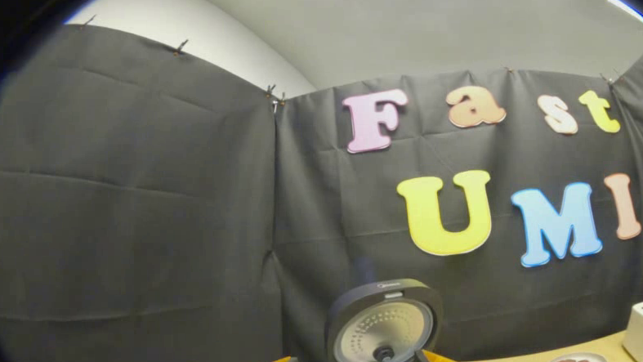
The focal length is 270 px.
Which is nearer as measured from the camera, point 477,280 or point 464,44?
point 477,280

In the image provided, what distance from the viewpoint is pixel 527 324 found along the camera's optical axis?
57.7cm

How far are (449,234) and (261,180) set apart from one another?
2.762ft

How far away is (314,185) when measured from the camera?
44.92 inches

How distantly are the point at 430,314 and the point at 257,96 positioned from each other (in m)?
1.397

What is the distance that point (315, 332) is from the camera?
34.81 inches

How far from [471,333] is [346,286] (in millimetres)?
528

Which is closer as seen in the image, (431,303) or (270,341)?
(431,303)

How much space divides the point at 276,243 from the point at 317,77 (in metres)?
3.120

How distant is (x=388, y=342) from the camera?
40.9cm

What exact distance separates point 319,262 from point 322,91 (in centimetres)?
102.6

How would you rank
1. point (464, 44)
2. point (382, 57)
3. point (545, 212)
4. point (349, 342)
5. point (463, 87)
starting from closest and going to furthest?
point (349, 342) < point (545, 212) < point (463, 87) < point (464, 44) < point (382, 57)

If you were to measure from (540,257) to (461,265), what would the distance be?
32.3 centimetres

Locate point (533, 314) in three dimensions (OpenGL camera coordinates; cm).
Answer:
(75.9, -50.8, -58.1)

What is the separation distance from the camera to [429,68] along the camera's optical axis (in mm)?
2891

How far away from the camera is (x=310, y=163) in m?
1.203

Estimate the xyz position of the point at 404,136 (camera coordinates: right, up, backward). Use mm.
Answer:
(347, 227, -1079)

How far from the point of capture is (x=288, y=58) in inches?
121.53

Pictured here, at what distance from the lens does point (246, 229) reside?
100.0 centimetres

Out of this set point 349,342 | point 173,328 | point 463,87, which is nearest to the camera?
point 349,342

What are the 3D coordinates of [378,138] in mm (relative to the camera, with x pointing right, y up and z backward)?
(245, 219, -1123)

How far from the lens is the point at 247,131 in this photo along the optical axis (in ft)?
4.013

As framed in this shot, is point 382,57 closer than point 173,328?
No
